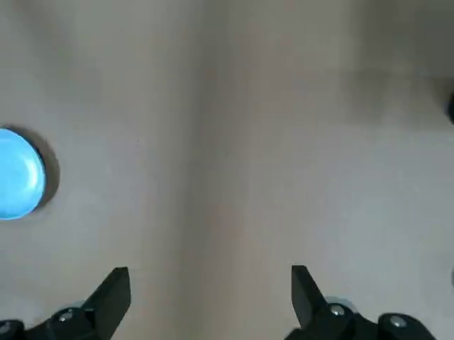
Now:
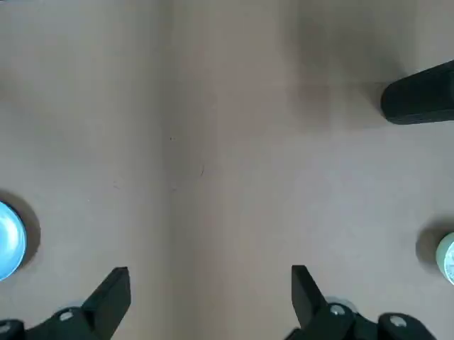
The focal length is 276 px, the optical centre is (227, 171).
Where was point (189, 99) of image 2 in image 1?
[232, 66]
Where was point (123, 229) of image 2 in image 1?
[140, 192]
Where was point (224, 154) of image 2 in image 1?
[258, 131]
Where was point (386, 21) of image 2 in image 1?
out of view
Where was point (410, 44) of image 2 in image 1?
out of view
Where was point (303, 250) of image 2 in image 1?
[324, 250]
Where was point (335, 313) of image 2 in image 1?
on the gripper
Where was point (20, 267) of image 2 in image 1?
[38, 207]
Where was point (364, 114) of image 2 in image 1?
[425, 113]
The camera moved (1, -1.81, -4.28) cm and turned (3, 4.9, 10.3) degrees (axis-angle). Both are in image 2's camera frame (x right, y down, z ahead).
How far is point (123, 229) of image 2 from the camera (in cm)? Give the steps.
In image 1: (140, 192)
Lens distortion: small
With the camera's turn undone = (140, 192) rotated by (-3, -4.9, -10.3) degrees = (119, 225)
Disparity in x = 119 − 123 = -4 px, too small to triangulate
Estimated depth ≈ 60.9 cm
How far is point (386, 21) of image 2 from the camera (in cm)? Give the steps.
In image 1: out of view, so can't triangulate
Estimated depth ≈ 57.9 cm
